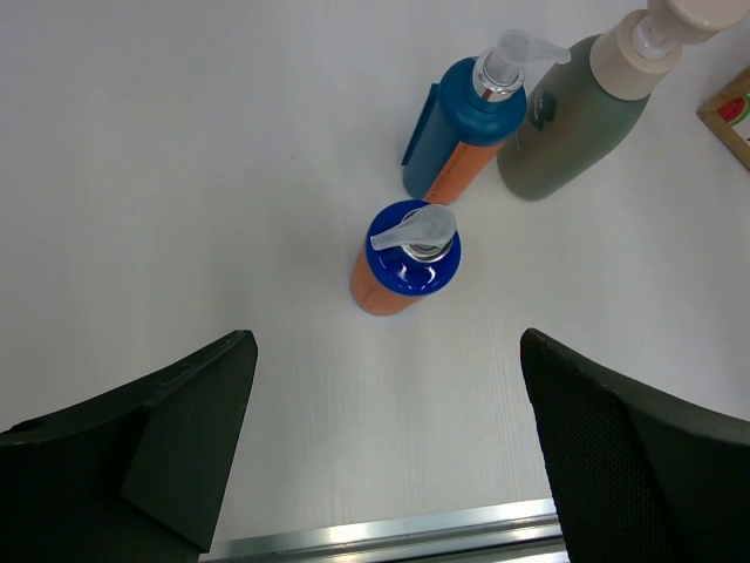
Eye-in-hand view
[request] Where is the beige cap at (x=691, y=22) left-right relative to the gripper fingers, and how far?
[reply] I need to move sideways to line up with the beige cap at (x=691, y=22), and the move is 14.9 cm right.
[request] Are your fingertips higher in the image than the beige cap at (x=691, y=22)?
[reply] No.
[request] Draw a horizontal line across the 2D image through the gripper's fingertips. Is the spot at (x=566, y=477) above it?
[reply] No.
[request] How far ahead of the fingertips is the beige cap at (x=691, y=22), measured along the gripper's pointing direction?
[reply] Moving straight along its axis, the tool tip reaches the level of the beige cap at (x=691, y=22) after 15.8 cm.
